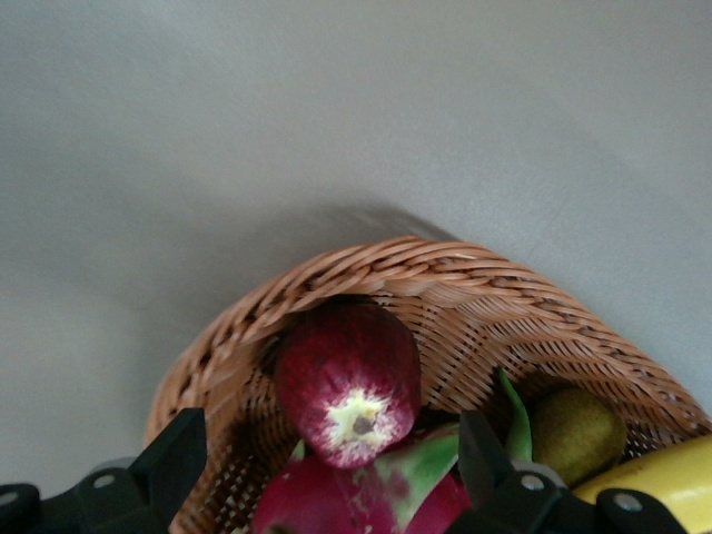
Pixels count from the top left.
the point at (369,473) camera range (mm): 199
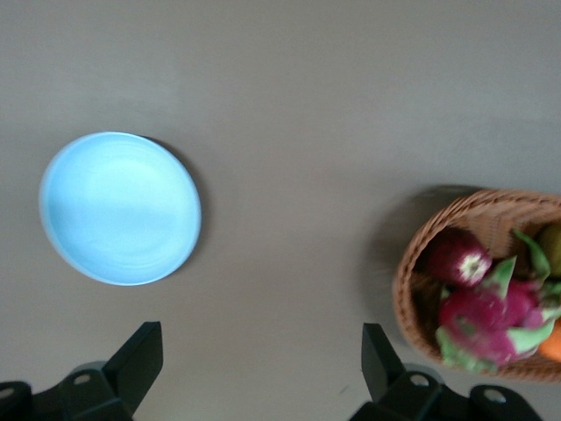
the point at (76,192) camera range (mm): 441
